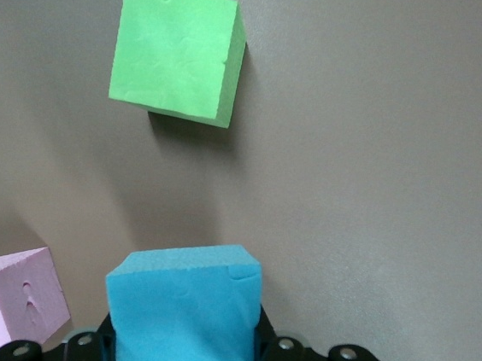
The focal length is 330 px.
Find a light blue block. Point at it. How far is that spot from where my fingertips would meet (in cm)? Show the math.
Where the fingertips would meet: at (190, 322), depth ≈ 16.4 cm
Light blue block: at (185, 305), depth ≈ 12.3 cm
Ahead = object depth − fingertip depth = 12.3 − 16.4 = -4.1 cm
Right of the fingertips ≈ 0.1 cm
Down from the fingertips ≈ -2.2 cm
Straight-line distance = √(ahead² + right² + down²) = √((-4.1)² + 0.1² + (-2.2)²) = 4.7 cm
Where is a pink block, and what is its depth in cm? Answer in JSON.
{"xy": [4, 299], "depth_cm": 21.3}
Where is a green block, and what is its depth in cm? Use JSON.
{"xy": [180, 37], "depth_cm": 16.7}
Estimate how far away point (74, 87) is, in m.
0.241
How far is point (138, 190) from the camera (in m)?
0.245
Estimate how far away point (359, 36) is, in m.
0.210
